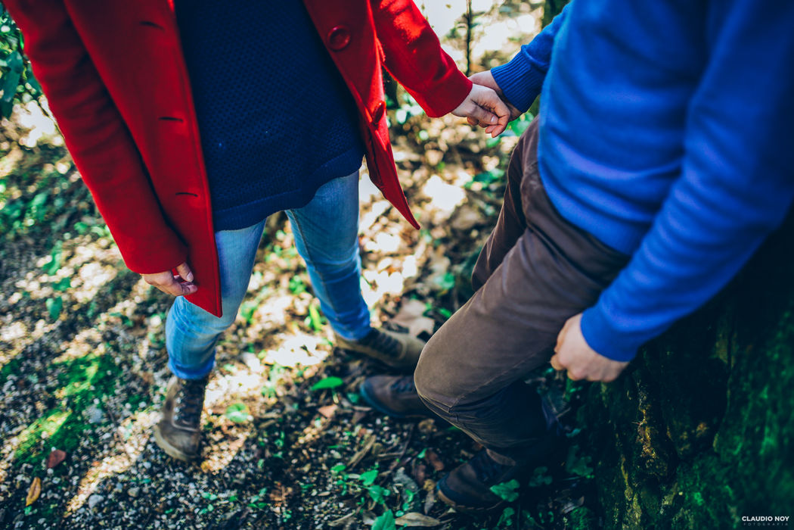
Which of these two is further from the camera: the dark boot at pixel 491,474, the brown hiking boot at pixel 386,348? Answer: The brown hiking boot
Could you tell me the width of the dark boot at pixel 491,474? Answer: 0.4 feet
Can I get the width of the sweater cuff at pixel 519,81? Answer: 0.3 feet
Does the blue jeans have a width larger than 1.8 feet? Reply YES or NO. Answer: NO
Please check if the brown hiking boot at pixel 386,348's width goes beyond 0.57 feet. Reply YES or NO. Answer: NO
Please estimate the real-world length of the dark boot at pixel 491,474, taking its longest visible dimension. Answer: 1.0 feet
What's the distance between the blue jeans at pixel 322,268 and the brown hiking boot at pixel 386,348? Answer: 1.1 feet
